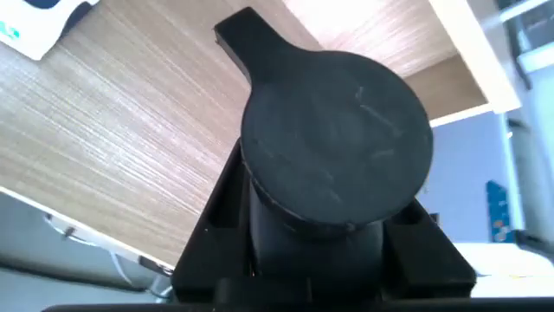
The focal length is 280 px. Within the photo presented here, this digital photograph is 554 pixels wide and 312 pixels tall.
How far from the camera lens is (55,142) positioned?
0.835 ft

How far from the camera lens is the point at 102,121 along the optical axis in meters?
0.28

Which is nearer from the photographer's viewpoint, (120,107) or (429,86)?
(120,107)

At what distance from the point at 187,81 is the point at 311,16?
0.903 feet

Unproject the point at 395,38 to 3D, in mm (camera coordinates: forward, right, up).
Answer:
(473, 205, 201)

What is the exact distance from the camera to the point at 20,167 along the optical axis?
235 mm

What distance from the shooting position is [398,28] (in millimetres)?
457

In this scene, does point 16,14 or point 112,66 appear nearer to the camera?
point 16,14

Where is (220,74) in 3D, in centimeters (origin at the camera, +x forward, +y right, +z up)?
(38.6, -7.6, 11.4)

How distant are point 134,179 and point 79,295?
0.76 meters

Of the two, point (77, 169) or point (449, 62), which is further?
point (449, 62)

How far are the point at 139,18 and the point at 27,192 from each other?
222 millimetres

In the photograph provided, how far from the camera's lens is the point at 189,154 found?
33.3cm

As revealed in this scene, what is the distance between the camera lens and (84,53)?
0.933ft

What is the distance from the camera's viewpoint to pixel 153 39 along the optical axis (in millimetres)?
335

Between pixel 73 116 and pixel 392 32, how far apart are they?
0.47 meters

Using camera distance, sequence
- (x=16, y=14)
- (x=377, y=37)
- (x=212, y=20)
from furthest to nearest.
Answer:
(x=377, y=37) → (x=212, y=20) → (x=16, y=14)

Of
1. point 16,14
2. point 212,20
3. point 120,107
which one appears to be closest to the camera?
point 16,14

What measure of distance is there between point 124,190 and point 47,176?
0.06 meters

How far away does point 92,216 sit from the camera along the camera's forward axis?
0.26 m

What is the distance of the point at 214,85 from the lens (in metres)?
0.38

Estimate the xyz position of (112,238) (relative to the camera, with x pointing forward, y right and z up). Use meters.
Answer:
(0.268, -0.156, -0.079)

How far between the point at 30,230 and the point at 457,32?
1.02m
